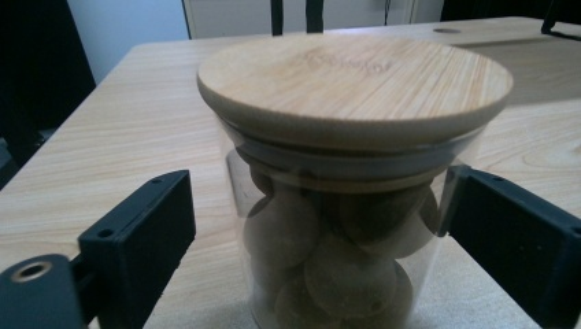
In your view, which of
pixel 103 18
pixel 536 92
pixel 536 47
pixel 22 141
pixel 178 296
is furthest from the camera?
pixel 103 18

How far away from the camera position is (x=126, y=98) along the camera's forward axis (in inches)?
11.87

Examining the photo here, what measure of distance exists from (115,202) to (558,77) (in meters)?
0.441

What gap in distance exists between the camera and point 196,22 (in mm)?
1451

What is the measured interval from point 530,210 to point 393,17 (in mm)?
1835

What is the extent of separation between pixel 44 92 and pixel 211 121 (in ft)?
5.307

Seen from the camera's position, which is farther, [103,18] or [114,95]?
[103,18]

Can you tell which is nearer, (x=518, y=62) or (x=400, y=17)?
(x=518, y=62)

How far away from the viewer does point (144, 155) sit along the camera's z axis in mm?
207

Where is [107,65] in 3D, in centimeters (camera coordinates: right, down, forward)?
(-90.6, -49.4, 146.1)

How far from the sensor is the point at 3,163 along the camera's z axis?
1333 mm

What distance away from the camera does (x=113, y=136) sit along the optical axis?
232 mm

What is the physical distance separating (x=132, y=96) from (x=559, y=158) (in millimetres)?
362

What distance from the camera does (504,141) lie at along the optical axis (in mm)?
212

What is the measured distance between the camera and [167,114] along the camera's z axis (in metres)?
0.266

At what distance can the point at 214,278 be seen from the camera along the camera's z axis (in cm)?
12.5

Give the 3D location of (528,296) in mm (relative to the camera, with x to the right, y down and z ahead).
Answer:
(55, 30, 68)

